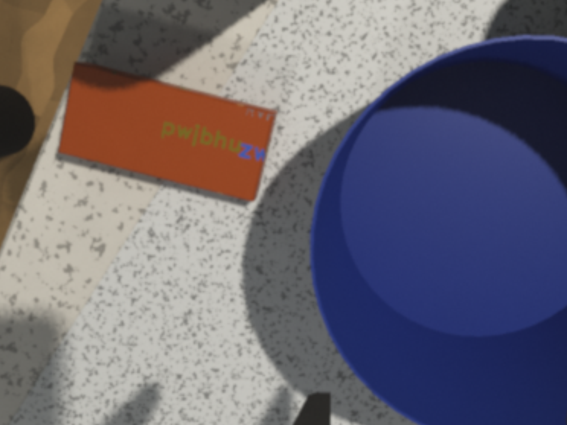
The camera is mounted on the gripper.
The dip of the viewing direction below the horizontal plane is 77 degrees.
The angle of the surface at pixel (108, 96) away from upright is 90 degrees.
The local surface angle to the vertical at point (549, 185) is 90 degrees.
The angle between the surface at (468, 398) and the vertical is 5 degrees.
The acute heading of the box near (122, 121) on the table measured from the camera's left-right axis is 13 degrees.
